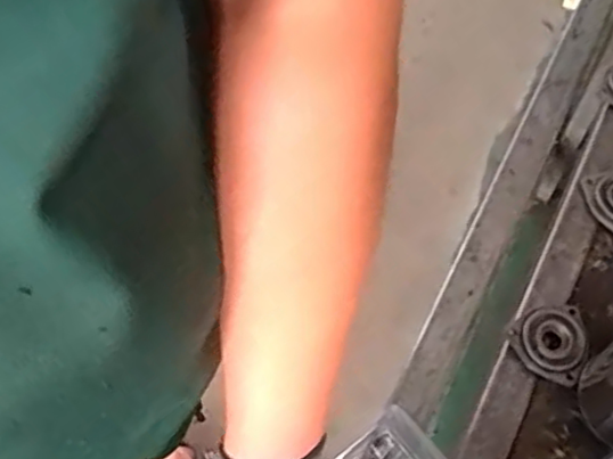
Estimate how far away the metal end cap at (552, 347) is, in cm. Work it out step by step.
Edges: (563, 306), (563, 387)
Real span ≈ 6.7 cm
Span in pixels = 387 - 306 = 81 px
Focal length ≈ 750 px
Distance from the camera = focal length · real span / span in pixels = 750 · 6.7 / 81 = 62.0 cm
